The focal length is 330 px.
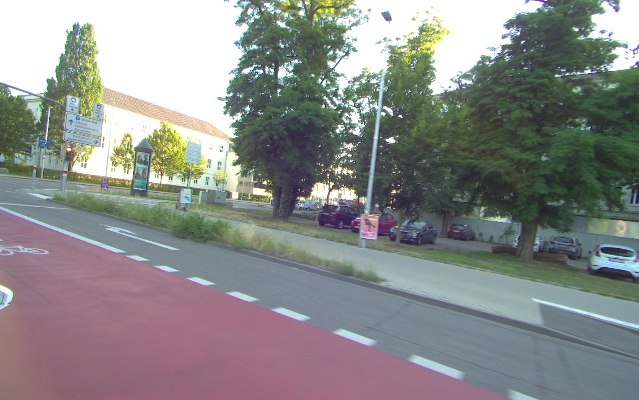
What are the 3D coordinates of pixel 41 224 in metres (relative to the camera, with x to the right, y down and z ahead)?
(-8.12, 0.45, 9.56)

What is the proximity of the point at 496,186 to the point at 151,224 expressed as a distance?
636 inches

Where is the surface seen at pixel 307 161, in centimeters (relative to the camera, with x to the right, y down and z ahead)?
(-89, -293, 2107)

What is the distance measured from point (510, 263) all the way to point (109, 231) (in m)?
16.3

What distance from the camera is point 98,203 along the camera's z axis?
15.1 meters

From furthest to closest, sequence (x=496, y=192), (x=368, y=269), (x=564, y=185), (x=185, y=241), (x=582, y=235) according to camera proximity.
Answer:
(x=582, y=235)
(x=496, y=192)
(x=564, y=185)
(x=185, y=241)
(x=368, y=269)

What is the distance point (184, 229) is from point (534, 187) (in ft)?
49.9

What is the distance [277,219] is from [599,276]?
17.5 metres

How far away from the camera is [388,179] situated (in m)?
13.9

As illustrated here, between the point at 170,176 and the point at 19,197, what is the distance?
41.7m

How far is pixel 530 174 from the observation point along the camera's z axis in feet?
50.7

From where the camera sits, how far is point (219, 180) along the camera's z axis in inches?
2686

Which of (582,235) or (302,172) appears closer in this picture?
(302,172)

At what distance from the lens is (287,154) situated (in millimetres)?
19282

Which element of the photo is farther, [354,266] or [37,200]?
[37,200]

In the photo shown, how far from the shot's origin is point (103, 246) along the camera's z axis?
24.9ft

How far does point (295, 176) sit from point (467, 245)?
43.9 ft

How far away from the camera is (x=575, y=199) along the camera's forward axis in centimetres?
1533

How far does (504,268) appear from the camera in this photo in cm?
1273

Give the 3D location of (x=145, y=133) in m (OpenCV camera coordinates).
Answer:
(-35.16, -14.57, 65.76)

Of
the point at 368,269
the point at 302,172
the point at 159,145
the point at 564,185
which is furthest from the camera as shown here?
the point at 159,145

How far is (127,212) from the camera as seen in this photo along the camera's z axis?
1401 cm
